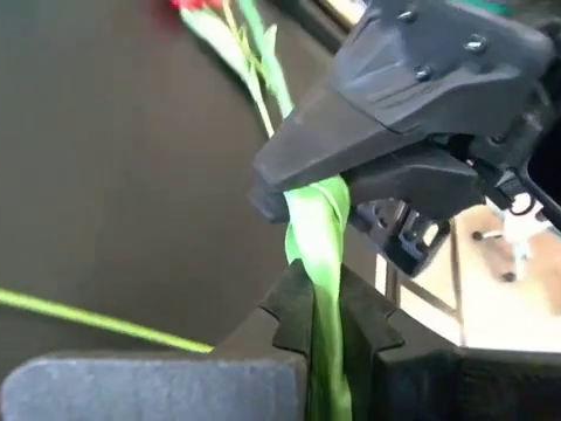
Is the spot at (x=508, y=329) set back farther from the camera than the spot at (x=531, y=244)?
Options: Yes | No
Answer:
No
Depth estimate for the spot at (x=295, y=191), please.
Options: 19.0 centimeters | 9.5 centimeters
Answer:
9.5 centimeters
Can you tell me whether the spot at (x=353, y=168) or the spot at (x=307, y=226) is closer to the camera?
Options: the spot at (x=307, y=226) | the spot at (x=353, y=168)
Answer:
the spot at (x=307, y=226)
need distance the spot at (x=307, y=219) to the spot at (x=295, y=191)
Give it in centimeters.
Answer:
1.0 centimeters
